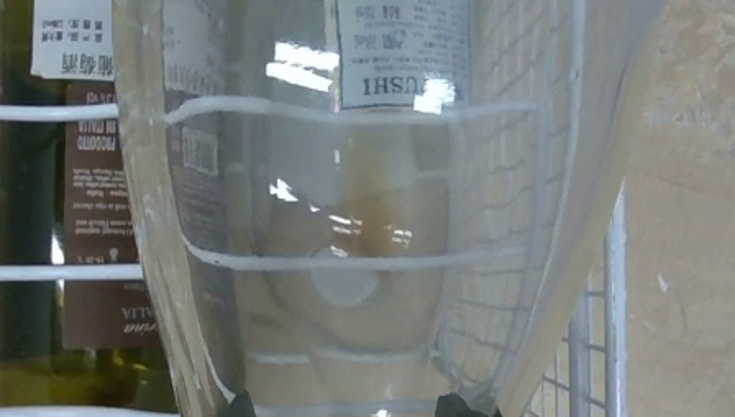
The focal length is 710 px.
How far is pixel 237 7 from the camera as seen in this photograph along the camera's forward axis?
0.14 metres

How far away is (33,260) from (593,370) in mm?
160

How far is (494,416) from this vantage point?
4.66 inches

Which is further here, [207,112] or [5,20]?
[5,20]

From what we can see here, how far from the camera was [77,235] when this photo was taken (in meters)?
0.21

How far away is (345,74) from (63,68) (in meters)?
0.11

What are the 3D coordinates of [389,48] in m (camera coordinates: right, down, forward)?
(0.004, -0.032, 0.143)

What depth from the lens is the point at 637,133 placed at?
312 mm

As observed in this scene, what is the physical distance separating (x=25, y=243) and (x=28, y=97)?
0.04 m

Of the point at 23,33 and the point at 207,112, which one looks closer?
the point at 207,112

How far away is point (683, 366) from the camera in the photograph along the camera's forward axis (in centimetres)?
30.3

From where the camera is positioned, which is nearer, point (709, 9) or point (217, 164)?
point (217, 164)

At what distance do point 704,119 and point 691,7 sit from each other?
0.05 m

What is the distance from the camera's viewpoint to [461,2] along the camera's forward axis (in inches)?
5.82

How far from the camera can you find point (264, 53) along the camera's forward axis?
144 mm

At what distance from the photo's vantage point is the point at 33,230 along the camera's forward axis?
20.9 cm

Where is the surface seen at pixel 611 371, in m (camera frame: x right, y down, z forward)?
(0.052, 0.035, 0.151)
